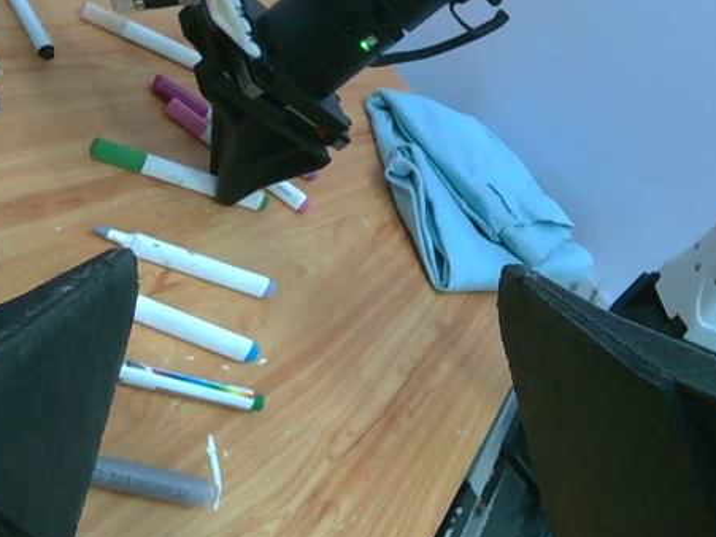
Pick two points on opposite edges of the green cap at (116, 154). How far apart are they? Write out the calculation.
Actual size ≈ 3.1 cm
Edges: (90, 146), (143, 163)
Size in pixels = √((143 - 90)² + (163 - 146)²) = 56 px
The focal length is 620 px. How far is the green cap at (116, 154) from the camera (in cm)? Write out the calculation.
Depth = focal length × actual size / size in pixels = 620 × 3.1 / 56 = 34.3 cm
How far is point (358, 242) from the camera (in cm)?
48.5
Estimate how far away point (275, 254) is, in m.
0.409
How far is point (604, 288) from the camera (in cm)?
78.3
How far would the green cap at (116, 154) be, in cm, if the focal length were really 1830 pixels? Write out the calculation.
Depth = focal length × actual size / size in pixels = 1830 × 3.1 / 56 = 101.3 cm
